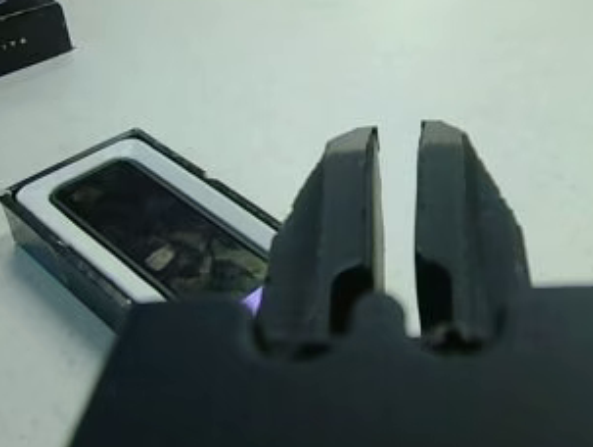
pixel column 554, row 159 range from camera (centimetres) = 24.6
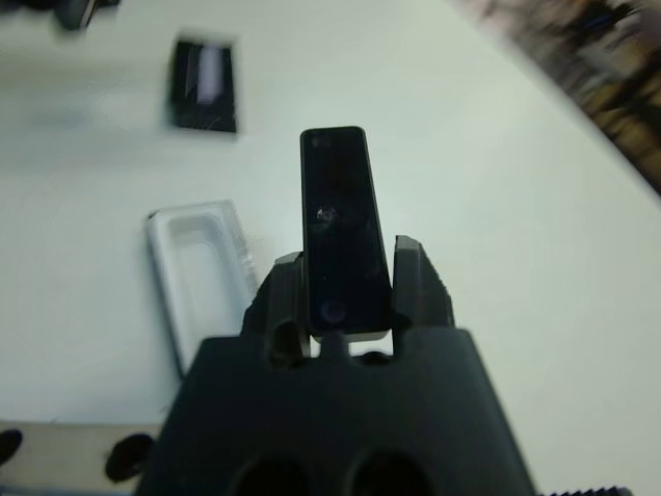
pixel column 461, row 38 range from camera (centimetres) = 54.7
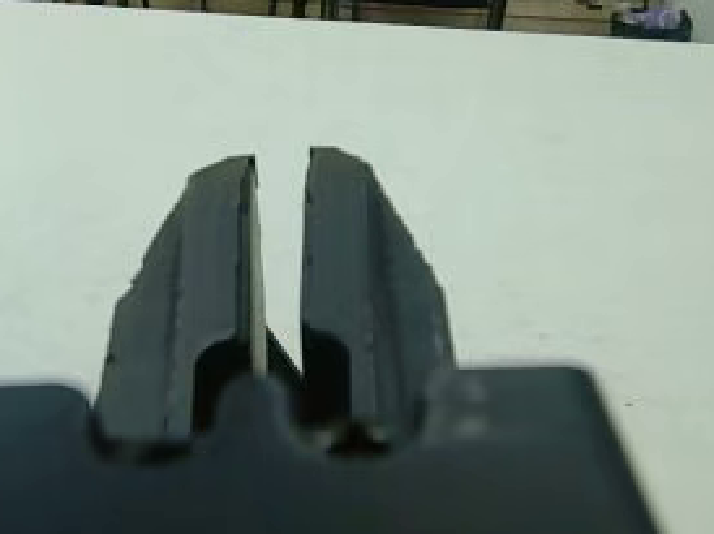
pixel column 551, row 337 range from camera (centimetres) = 27.1
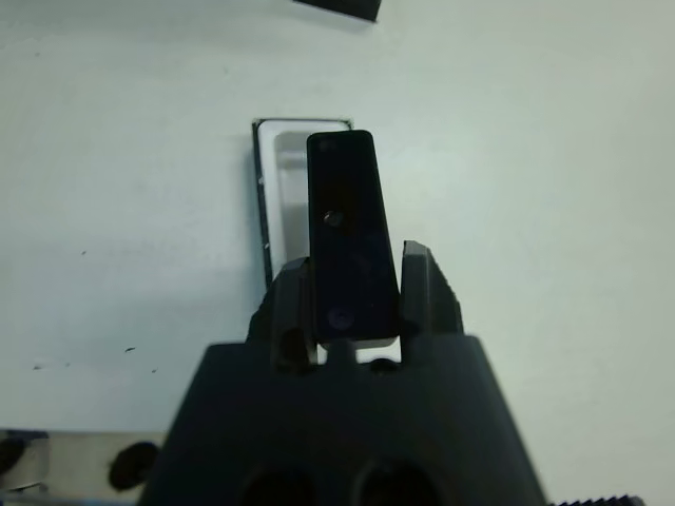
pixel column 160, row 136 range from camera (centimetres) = 16.4
